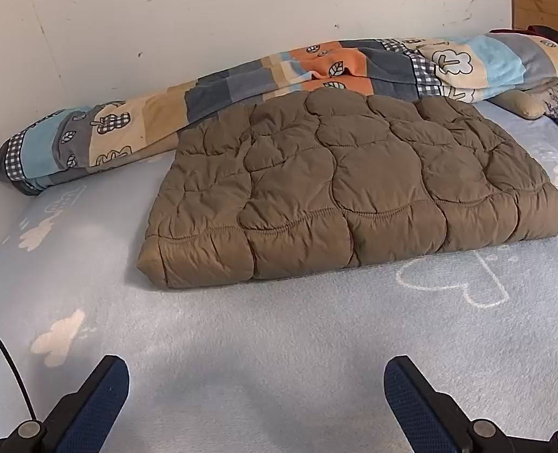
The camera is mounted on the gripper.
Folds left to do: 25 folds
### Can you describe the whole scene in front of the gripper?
A brown quilted, padded item lies folded on a pale blue-grey sheet with light printed shapes. Behind it, a colourful patchwork-patterned fabric is bunched along a plain pale wall. Two dark gripper fingers reach in from the bottom of the view.

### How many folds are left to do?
25 folds

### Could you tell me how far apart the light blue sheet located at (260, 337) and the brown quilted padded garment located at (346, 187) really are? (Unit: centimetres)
17.0 cm

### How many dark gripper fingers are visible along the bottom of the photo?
There are two dark gripper fingers.

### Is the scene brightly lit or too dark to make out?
Brightly lit

